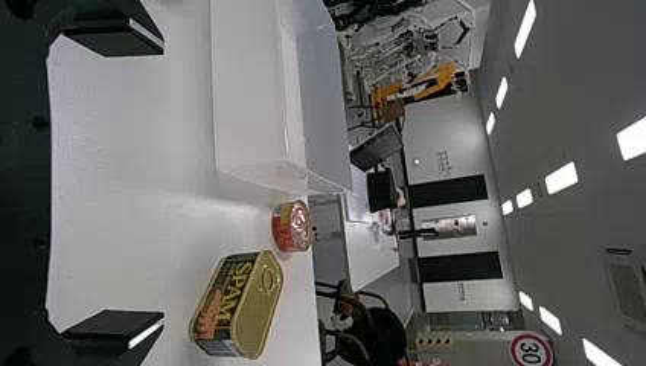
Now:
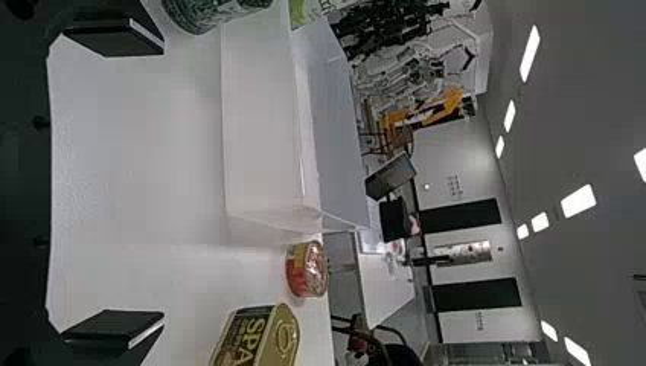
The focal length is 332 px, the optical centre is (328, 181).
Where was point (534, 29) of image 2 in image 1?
[530, 4]
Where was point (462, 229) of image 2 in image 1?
[449, 204]
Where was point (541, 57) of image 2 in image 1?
[536, 31]
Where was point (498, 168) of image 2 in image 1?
[488, 144]
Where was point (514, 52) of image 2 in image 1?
[509, 27]
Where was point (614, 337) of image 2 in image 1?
[584, 306]
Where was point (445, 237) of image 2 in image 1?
[432, 211]
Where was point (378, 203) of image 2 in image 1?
[366, 174]
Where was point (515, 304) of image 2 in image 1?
[496, 276]
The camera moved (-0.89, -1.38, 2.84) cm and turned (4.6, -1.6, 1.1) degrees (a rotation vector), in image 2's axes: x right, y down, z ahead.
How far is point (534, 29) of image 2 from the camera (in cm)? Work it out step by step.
Match in image 1: (530, 4)
Lens distortion: small
With the camera's turn undone = (530, 4) rotated by (-4.6, 1.6, -1.1) degrees = (532, 30)
Parallax in x = 532 − 534 = -2 px, too small to triangulate
Depth ≈ 477.1 cm
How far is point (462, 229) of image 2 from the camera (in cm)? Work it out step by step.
Match in image 1: (449, 204)
Lens distortion: small
With the camera's turn undone = (449, 204) rotated by (-4.6, 1.6, -1.1) degrees = (461, 229)
Parallax in x = 461 − 462 = -1 px, too small to triangulate
Depth ≈ 783.5 cm
